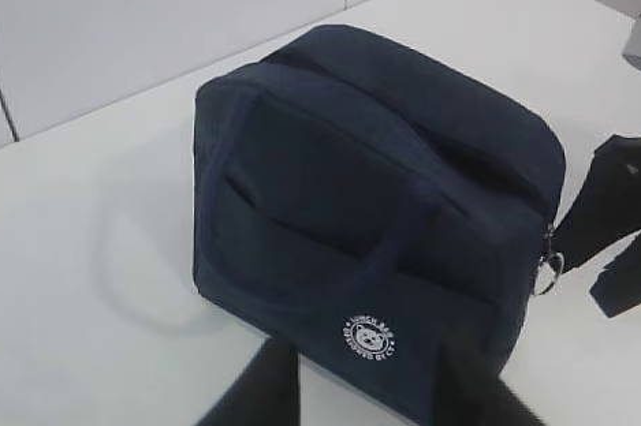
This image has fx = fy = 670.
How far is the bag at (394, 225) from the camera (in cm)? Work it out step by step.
True size ≈ 19.9 cm
Opposite edges: (195, 126), (529, 293)
Apparent size = sqrt((529 - 195)^2 + (293 - 126)^2) = 373 px
Depth = focal length * true size / apparent size = 670 * 19.9 / 373 = 35.7 cm
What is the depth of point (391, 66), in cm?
37.4
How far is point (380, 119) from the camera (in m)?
0.330
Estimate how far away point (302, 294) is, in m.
0.392
